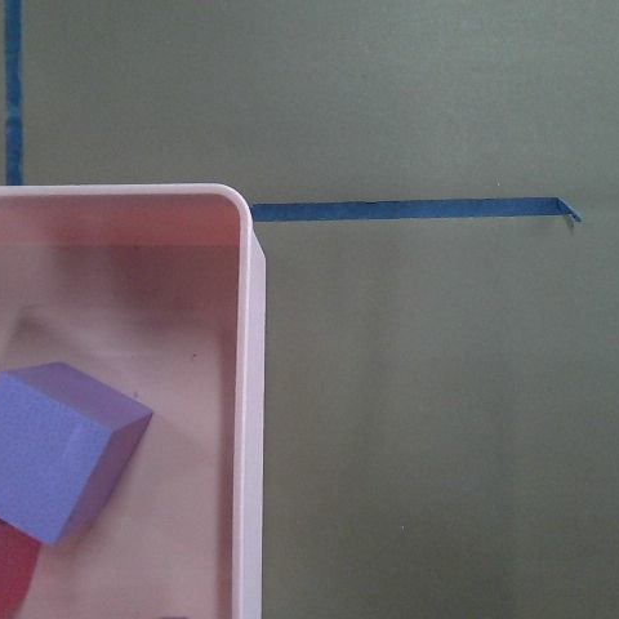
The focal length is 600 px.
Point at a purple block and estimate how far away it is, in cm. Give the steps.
Location: (52, 439)
Endpoints: (7, 522), (86, 375)
Apparent span = sqrt((86 - 7)**2 + (522 - 375)**2) = 167 px
Actual span ~ 8.2 cm
Depth = focal length * actual span / apparent span = 600 * 8.2 / 167 = 29.5 cm
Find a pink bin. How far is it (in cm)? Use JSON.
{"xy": [132, 284], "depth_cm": 33.9}
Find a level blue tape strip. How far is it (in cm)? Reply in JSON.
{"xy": [499, 206], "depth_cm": 32.9}
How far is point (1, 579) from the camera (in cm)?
30.2
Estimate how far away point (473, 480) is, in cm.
32.8
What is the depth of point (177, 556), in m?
0.334
